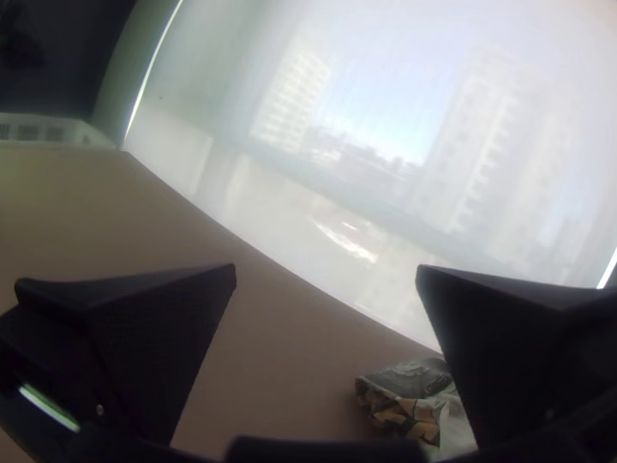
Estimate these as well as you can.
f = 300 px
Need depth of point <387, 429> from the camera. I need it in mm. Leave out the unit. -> 310
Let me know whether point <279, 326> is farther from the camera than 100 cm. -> no
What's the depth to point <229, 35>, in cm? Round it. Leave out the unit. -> 86
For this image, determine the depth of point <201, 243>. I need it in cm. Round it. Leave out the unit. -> 59
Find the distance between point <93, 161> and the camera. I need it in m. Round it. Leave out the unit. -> 0.66
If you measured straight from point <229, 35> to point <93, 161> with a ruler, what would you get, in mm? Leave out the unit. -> 642
